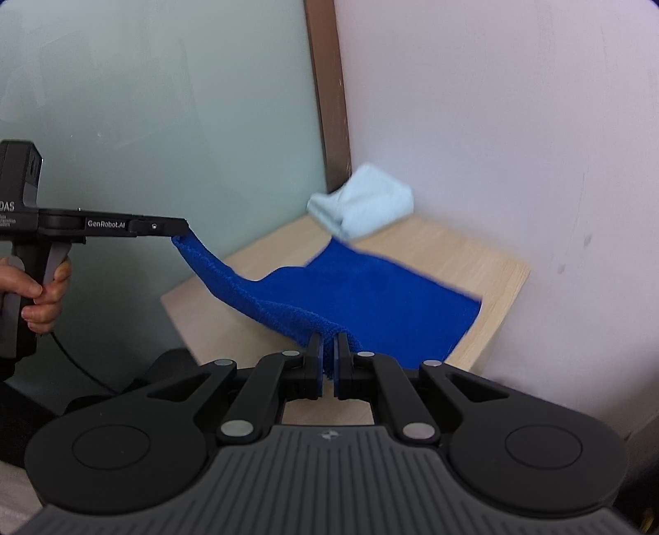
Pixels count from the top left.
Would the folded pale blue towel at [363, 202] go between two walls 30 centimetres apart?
yes
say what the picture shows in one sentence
a black gripper in the foreground and a hand-held tool at the left are both holding a dark blue cloth over a light wooden surface, with a pale blue cloth near the back corner.
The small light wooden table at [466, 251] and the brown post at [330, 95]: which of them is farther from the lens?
The brown post is more distant.
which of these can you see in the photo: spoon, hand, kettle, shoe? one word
hand
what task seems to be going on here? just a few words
folding or spreading a cloth
